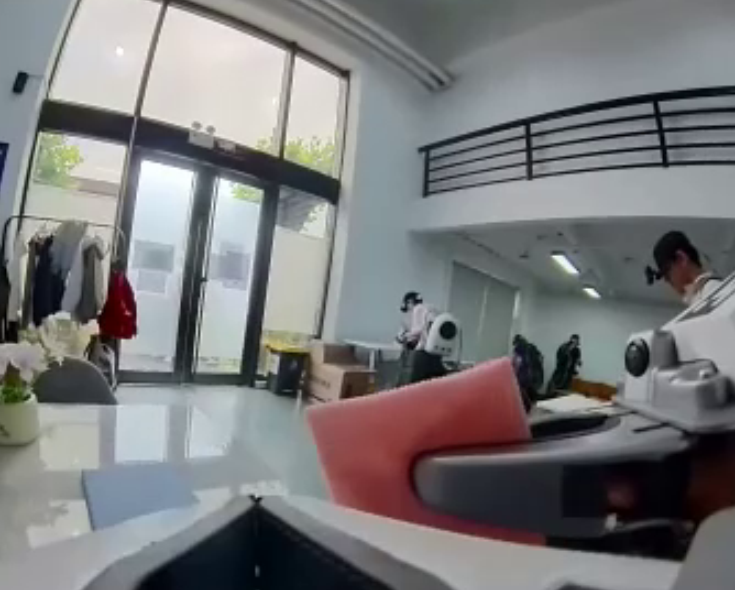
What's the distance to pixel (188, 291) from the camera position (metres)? Approximately 3.12 metres.
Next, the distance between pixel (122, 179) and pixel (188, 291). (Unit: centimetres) Close to 137 centimetres.
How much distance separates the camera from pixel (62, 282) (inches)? Roughly 74 inches from the viewpoint.
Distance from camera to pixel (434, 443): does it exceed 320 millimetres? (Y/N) N
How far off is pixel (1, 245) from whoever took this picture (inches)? It's about 64 inches away.
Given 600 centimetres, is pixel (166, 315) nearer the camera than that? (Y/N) Y
